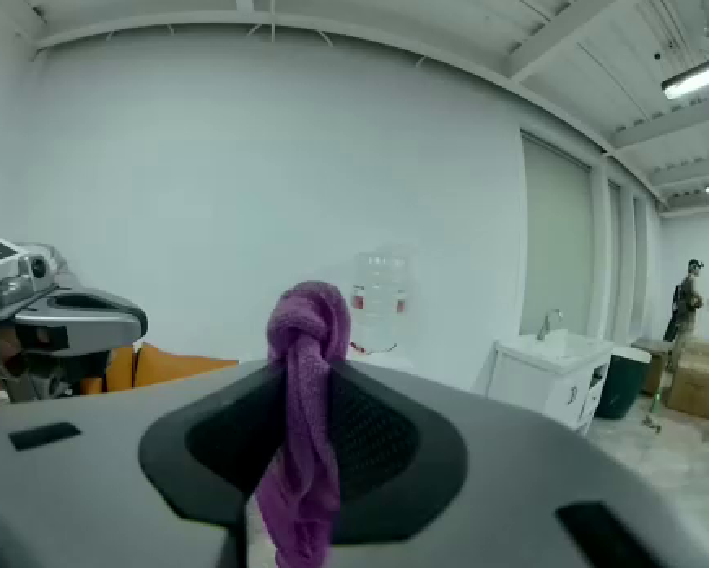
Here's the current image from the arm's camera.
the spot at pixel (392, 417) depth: 0.077 m
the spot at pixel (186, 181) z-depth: 1.073 m
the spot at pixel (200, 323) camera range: 1.182 m
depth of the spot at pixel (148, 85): 0.899 m
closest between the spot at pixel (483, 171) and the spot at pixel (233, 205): The spot at pixel (233, 205)
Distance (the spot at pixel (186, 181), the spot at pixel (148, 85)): 0.782 m
